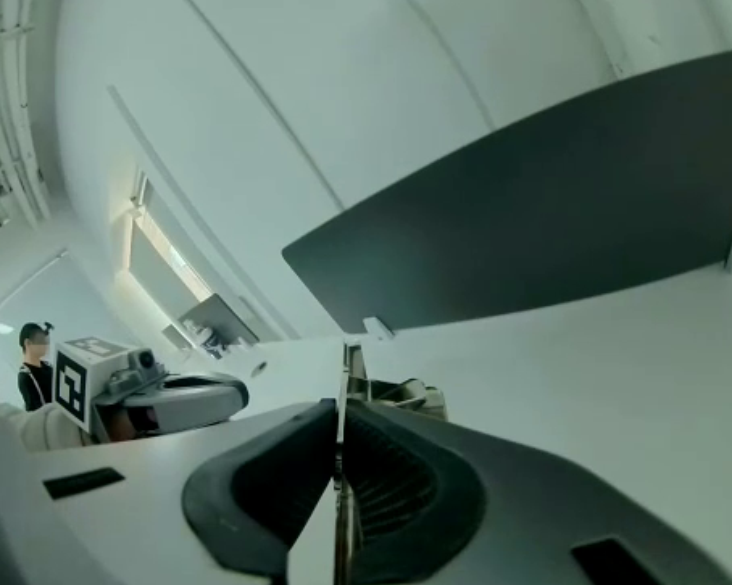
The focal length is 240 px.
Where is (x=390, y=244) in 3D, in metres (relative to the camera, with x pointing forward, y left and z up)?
(0.347, -0.037, 0.069)

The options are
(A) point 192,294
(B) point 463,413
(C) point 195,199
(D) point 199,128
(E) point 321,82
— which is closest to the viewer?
(B) point 463,413

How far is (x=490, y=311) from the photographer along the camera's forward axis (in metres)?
0.364

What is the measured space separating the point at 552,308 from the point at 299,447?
385mm

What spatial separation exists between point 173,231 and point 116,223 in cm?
55.8

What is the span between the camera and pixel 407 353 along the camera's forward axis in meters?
0.436

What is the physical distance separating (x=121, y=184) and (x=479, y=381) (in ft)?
5.480

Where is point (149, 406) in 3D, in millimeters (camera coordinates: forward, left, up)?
(146, 175, -98)

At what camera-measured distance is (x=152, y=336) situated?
2.047 metres

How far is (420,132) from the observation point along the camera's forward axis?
34.7 centimetres

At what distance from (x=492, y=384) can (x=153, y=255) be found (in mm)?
2012

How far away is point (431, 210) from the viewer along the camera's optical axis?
29.2 centimetres

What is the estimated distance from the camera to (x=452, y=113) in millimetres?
314

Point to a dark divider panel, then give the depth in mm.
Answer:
(561,215), 235 mm

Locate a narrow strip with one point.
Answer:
(344, 371)

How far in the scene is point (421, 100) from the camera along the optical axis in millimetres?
314

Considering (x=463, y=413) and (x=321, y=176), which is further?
(x=321, y=176)

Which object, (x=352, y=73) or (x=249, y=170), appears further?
(x=249, y=170)

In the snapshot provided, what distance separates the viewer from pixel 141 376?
0.178 meters
